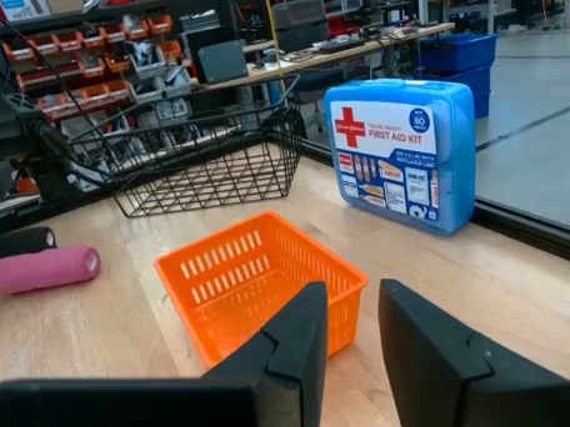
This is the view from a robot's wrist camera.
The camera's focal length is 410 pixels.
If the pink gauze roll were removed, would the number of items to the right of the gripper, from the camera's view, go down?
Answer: no
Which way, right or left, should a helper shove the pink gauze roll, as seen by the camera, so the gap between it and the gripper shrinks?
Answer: right
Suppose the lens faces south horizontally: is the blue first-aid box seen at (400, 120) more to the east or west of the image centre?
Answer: west
